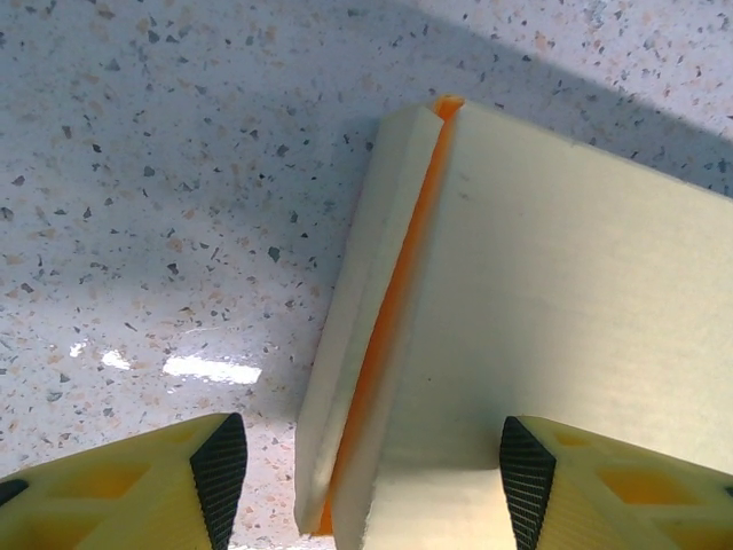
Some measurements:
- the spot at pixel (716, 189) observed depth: 16 cm
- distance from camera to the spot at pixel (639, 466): 7 cm
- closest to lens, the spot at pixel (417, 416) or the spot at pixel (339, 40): the spot at pixel (417, 416)
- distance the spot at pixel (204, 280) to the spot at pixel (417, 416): 7 cm
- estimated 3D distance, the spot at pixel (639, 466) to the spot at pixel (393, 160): 7 cm
